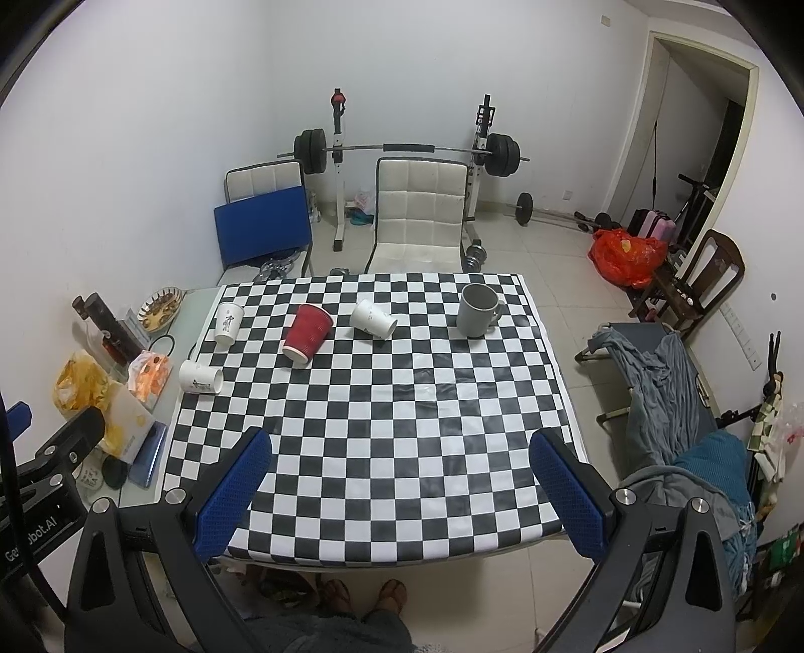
[request] To pass between the red cup located at 307,333 and the grey mug without going around either, which side of the red cup located at 307,333 should the fingers skim past, left or right?
[A] left
[B] right
[reply] [B] right
[request] Suppose the grey mug and the red cup located at 307,333 switched positions. On which side of the grey mug would the red cup located at 307,333 then be, left or right?
[A] right
[B] left
[reply] [A] right
